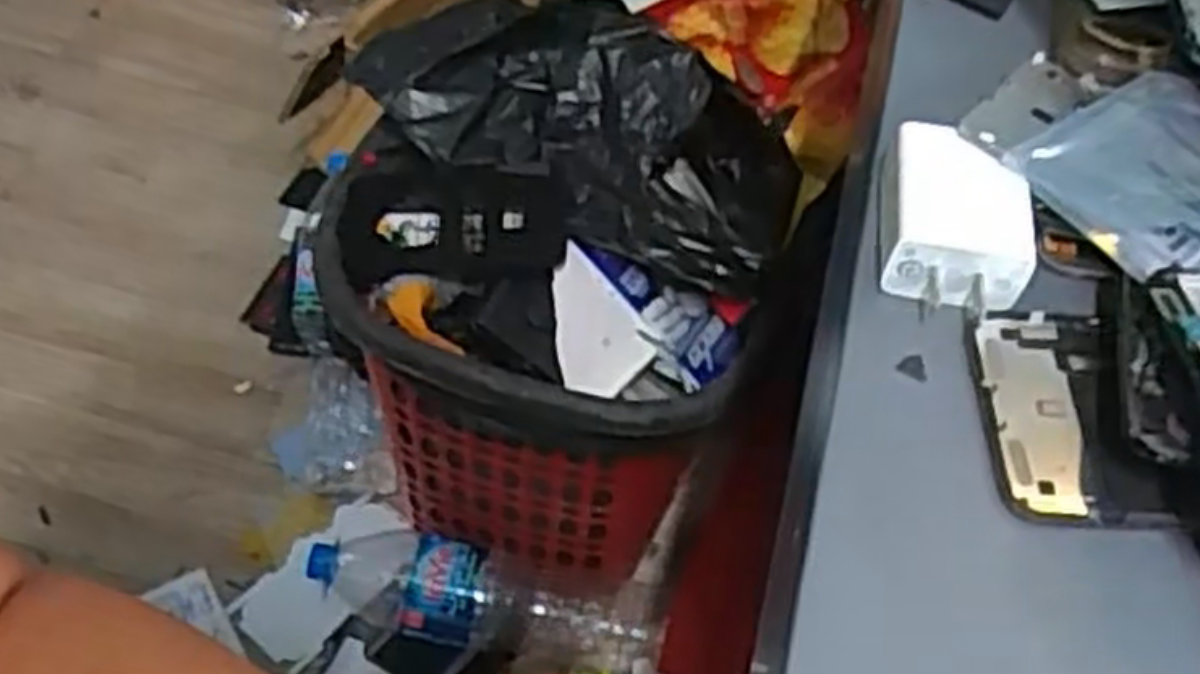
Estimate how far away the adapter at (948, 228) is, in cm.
37.1
